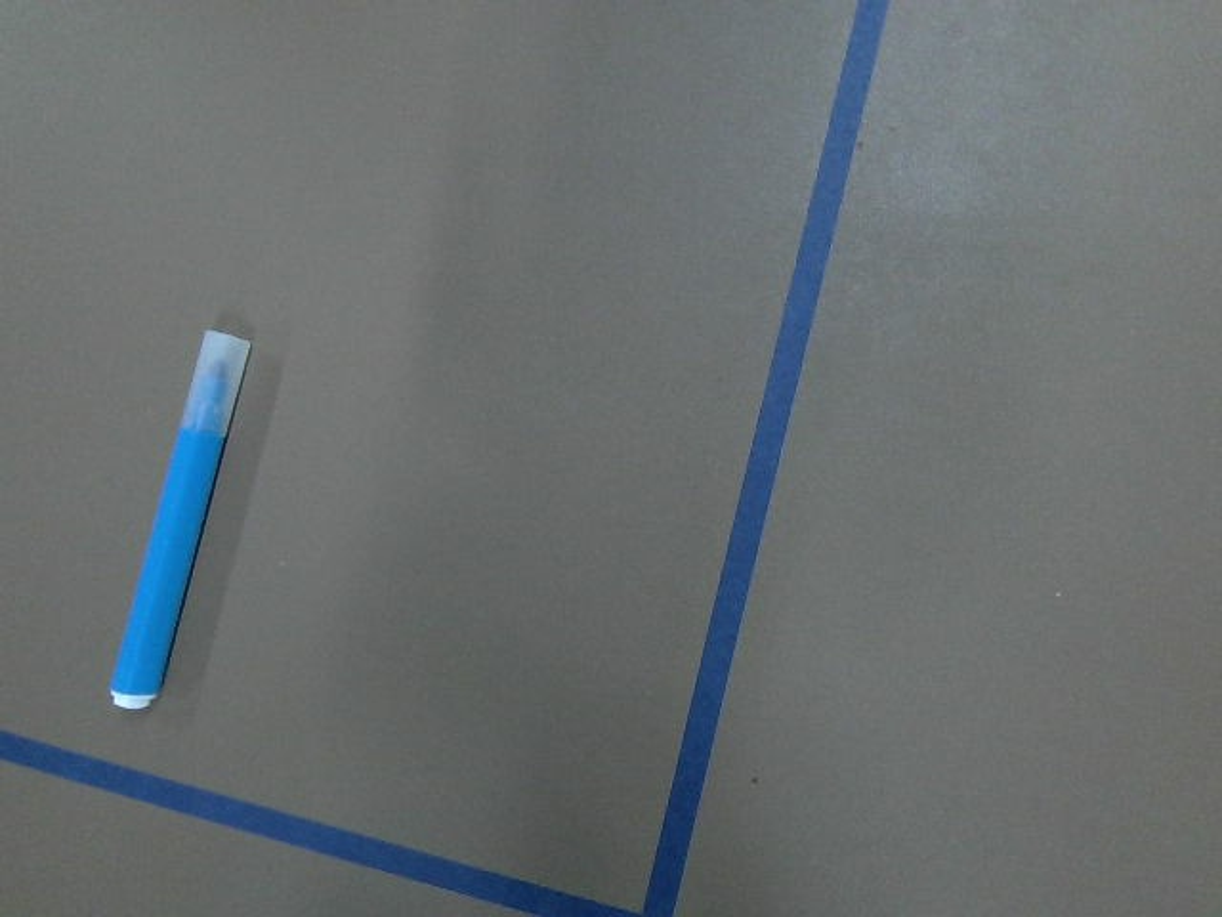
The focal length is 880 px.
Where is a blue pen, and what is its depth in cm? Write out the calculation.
Position in the image: (146, 648)
Endpoints: (130, 707), (228, 335)
Size in the image = sqrt((228 - 130)**2 + (707 - 335)**2) = 385 px
Physical size ~ 13.2 cm
Distance = focal length * physical size / size in the image = 880 * 13.2 / 385 = 30.2 cm
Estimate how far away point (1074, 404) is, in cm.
28.6
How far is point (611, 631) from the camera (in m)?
0.30
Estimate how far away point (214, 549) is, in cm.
31.3
